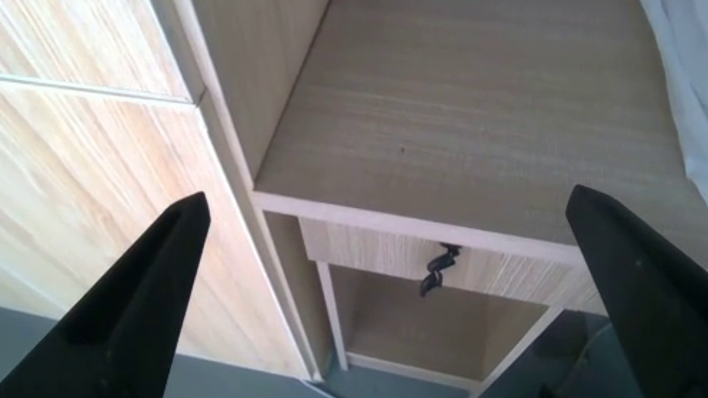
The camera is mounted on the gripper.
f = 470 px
Q1. does the key at (436, 263) sit closer to the lens than the spot at (213, 266) does
a) No
b) Yes
A1. b

Q2. Depth check: which is nearer the camera, the spot at (401, 200) or the spot at (219, 368)?
a) the spot at (219, 368)
b) the spot at (401, 200)
A2. b

Q3. Next, the distance between the key at (436, 263) and the spot at (213, 266).
a) 0.245 meters
b) 0.131 meters
A3. a

